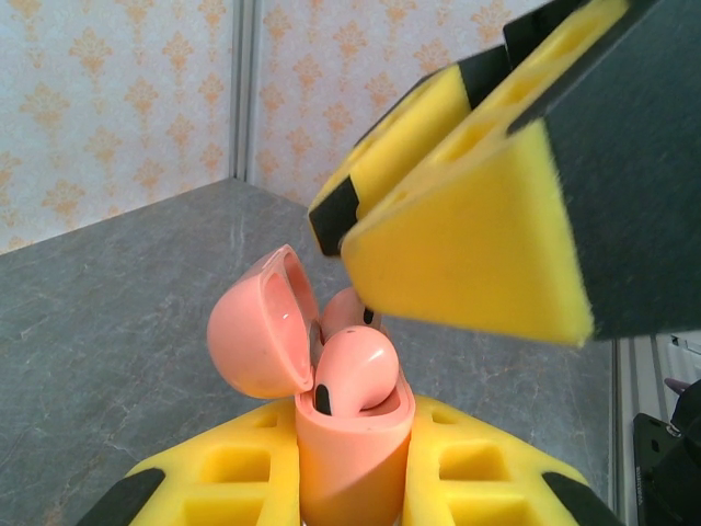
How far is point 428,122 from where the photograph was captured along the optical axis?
117mm

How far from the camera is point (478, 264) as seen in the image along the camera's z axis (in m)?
0.066

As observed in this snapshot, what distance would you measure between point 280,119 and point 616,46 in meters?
0.806

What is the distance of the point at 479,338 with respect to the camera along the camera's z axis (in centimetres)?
54.6

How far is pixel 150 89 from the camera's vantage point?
653 mm

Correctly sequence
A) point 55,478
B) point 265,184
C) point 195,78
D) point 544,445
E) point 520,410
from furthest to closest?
point 265,184, point 195,78, point 520,410, point 544,445, point 55,478

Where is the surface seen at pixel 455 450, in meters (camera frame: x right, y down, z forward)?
(0.018, 0.030, 0.069)

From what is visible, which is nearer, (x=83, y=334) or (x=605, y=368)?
(x=83, y=334)

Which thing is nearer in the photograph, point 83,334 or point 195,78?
point 83,334

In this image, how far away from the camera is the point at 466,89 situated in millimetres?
119

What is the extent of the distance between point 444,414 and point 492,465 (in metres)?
0.013

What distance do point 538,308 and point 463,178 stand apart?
22 millimetres

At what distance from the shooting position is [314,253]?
0.654m

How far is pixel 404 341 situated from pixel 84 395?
0.333 meters

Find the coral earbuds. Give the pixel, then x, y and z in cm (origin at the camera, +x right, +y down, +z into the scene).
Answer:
[356, 372], at (0.2, 1.8, 7.3)

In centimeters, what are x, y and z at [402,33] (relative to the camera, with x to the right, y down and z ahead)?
(8.6, -34.6, 64.3)

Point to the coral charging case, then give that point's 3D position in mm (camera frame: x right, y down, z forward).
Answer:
(356, 454), at (2, 30, 67)

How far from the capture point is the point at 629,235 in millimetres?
61

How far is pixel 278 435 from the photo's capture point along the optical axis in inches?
2.83
